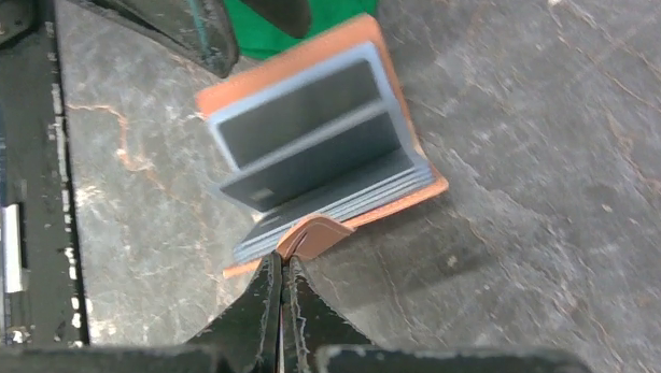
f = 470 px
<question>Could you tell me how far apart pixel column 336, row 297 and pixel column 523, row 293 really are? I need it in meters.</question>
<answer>~0.092 meters</answer>
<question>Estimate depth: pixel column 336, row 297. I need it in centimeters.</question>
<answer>~24.9 centimeters</answer>
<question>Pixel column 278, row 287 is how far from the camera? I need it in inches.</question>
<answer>~4.4 inches</answer>
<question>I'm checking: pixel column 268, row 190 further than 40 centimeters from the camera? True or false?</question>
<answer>False</answer>
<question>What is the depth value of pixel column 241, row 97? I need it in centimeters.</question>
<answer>~24.8 centimeters</answer>
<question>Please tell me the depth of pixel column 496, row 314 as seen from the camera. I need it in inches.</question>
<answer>~9.0 inches</answer>
